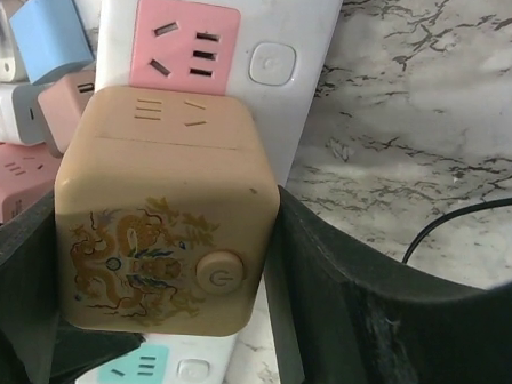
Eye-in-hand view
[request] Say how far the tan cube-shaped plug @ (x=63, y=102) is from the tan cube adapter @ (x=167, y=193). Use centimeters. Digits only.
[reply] 16.7
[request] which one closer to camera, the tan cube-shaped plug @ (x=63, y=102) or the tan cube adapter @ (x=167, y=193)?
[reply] tan cube adapter
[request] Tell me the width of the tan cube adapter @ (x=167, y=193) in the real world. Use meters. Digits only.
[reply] 0.053
